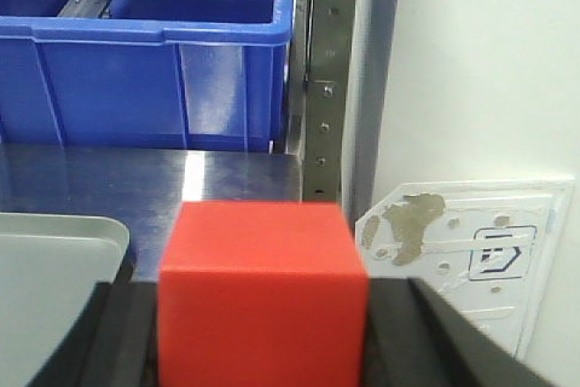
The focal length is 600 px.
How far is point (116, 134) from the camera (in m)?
0.629
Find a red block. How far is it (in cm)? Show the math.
Position in the image: (264, 284)
Edges: (158, 325), (363, 325)
Size in pixels = 363 - 158 = 205 px
Real size ≈ 3.4 cm
Depth = focal length × real size / size in pixels = 600 × 3.4 / 205 = 10.0 cm
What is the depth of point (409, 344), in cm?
9.8
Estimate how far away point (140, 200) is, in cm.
53.8
